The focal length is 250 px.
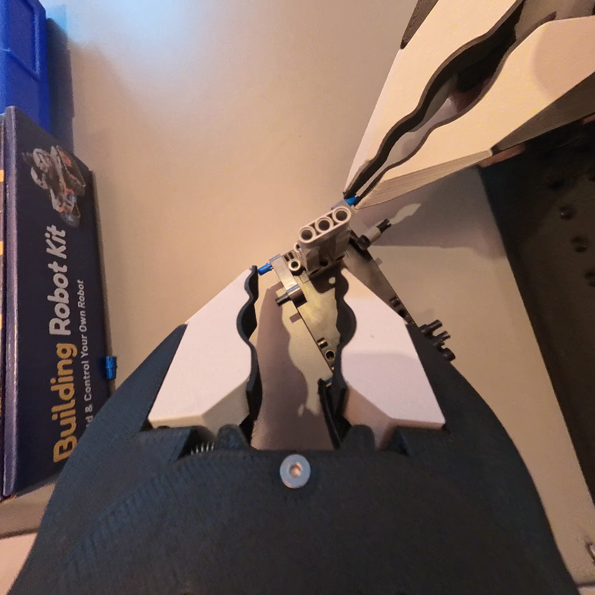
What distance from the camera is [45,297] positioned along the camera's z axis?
147 millimetres

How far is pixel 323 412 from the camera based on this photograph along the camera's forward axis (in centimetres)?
16.2

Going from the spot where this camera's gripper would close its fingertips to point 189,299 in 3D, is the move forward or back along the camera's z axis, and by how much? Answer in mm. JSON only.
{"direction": "forward", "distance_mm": 34}

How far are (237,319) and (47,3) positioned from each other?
1.384ft

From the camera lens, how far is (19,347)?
12.8cm

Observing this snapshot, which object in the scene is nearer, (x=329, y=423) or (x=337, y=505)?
(x=337, y=505)

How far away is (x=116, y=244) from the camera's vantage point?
0.653ft

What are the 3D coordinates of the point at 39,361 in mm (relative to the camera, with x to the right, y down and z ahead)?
(-139, 35, 135)

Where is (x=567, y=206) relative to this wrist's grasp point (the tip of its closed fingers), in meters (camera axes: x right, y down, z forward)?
(0.167, -0.040, 0.002)

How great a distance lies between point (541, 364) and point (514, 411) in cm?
3.4

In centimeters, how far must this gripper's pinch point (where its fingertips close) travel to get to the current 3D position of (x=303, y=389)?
7.8

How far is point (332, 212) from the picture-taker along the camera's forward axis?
0.331 ft

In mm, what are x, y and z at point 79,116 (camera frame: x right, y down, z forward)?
(-197, -164, 226)

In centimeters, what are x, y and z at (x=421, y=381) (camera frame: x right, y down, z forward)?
(3.5, 2.4, 7.1)

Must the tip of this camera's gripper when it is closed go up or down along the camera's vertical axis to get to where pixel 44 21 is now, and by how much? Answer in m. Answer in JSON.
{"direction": "up", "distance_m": 0.242}

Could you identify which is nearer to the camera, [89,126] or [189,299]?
[189,299]

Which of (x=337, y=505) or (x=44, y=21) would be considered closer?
(x=337, y=505)

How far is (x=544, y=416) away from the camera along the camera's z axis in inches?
5.94

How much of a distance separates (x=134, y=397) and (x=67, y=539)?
0.03 metres

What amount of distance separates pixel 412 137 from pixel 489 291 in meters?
0.13

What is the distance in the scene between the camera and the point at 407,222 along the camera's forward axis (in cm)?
18.2

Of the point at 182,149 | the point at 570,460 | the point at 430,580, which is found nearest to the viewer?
the point at 430,580

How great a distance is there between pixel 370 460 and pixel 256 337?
133 millimetres

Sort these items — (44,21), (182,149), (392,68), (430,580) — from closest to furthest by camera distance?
1. (430,580)
2. (392,68)
3. (182,149)
4. (44,21)

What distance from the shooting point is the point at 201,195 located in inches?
7.90

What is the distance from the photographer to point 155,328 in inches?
7.20

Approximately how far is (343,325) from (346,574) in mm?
74
